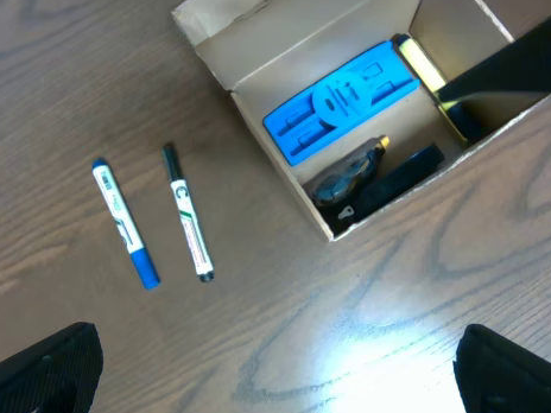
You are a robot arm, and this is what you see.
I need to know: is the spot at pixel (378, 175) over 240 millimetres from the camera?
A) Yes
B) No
A
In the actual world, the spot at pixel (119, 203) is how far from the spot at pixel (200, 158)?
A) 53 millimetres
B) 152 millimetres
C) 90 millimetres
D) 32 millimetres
C
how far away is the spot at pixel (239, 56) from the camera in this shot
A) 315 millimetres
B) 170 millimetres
A
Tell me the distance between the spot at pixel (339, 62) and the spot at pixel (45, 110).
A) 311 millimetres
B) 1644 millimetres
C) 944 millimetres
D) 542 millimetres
A
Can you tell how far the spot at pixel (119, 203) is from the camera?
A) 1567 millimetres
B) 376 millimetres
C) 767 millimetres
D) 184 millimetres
B
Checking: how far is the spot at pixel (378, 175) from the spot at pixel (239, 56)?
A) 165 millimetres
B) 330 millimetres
A
